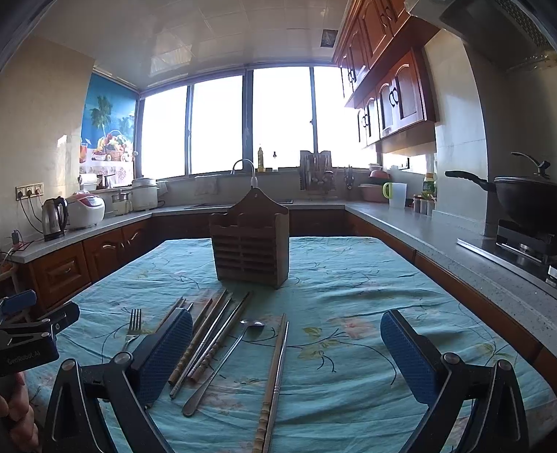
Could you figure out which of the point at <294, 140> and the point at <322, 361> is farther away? point at <294, 140>
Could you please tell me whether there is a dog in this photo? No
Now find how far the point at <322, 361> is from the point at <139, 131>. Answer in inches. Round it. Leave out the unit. 112
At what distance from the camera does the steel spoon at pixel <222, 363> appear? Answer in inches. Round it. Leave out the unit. 8
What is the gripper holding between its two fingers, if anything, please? It doesn't appear to be holding anything
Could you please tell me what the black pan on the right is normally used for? Cooking food
